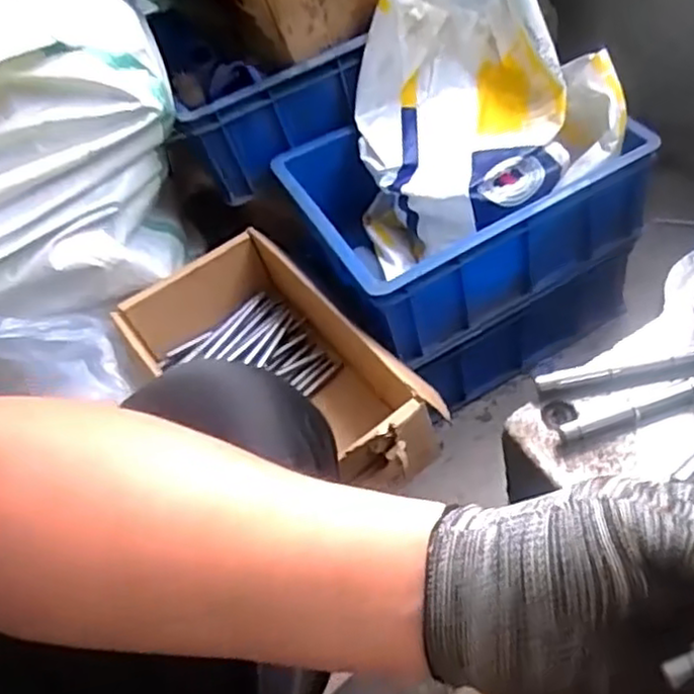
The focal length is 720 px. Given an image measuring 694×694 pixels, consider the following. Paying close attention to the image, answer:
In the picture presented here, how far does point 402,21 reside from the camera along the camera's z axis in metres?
0.852

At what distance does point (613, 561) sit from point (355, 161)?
75.1cm

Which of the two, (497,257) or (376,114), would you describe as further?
(376,114)

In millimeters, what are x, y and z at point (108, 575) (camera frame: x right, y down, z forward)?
(-98, 96, 332)

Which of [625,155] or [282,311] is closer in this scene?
[625,155]

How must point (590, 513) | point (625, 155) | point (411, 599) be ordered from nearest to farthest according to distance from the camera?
point (590, 513), point (411, 599), point (625, 155)

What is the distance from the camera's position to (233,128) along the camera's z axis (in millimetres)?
886

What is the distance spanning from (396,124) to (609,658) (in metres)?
0.804

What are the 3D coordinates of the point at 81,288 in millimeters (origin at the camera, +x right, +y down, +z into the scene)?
(-298, -70, 893)

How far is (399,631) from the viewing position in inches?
11.24

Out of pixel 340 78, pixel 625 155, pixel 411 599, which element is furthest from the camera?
pixel 340 78

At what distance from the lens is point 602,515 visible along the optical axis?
24.7cm

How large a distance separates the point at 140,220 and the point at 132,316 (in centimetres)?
12.4

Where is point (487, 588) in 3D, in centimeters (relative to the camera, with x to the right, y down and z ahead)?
(5.3, 8.8, 26.2)

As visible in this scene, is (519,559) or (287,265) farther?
(287,265)

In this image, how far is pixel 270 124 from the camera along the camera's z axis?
0.898 m

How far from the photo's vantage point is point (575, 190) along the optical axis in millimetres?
784

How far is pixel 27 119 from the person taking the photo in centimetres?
80.0

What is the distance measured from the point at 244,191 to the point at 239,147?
0.076 metres

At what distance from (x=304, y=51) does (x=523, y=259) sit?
1.163 feet

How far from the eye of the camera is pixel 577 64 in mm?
840

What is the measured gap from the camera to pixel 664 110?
118.9cm

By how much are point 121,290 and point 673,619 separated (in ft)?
2.586
